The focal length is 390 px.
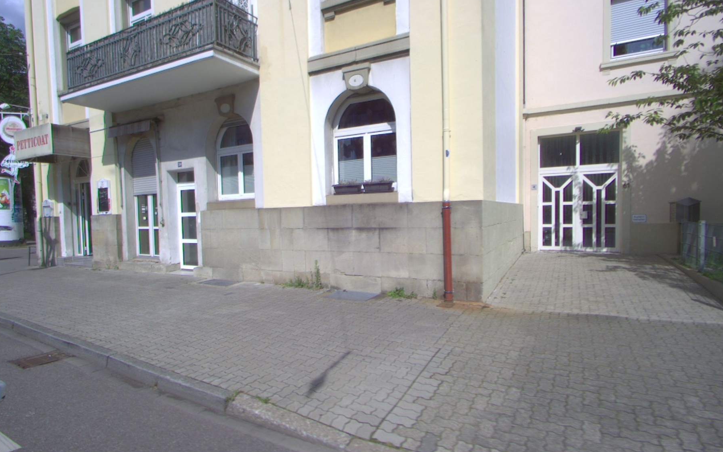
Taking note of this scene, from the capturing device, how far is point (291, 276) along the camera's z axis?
25.8 ft

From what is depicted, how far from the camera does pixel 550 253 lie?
35.6 ft

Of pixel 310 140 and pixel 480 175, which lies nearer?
pixel 480 175

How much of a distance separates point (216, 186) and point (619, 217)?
10.4 meters

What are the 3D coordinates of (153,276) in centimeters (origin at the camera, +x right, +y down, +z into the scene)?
(-488, 113, 919)

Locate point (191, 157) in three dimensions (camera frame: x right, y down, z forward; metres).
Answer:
(-4.06, -1.56, 9.37)

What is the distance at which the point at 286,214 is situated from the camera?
786 centimetres

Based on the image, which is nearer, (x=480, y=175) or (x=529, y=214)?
(x=480, y=175)

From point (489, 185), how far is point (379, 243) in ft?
6.68

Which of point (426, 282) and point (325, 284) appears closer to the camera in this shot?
point (426, 282)

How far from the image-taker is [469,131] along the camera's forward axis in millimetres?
6181

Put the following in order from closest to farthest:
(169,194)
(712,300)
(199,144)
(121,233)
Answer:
(712,300)
(199,144)
(169,194)
(121,233)

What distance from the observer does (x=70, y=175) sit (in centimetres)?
1237

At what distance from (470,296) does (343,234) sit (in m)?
2.45

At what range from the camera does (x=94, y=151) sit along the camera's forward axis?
11.1m

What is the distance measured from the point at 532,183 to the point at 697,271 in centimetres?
482

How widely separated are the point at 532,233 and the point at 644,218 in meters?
2.64

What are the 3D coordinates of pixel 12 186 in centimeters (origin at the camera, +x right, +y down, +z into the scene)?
(-2005, -218, 2239)

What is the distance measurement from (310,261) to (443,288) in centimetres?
264

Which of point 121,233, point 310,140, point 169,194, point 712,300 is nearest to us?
point 712,300

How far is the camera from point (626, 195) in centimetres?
1032

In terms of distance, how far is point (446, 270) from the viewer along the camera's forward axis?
6342mm

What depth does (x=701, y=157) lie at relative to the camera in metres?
9.58
